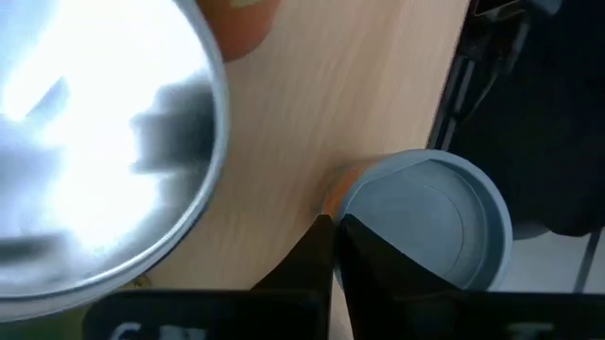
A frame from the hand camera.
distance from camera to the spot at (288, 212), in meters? 0.161
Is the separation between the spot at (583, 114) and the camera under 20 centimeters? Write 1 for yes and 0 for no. 0
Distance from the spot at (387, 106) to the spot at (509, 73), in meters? 0.102
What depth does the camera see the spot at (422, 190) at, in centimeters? 12.2
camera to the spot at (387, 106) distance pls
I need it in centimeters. 17.1
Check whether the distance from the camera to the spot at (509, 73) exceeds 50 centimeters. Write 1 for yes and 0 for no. 0
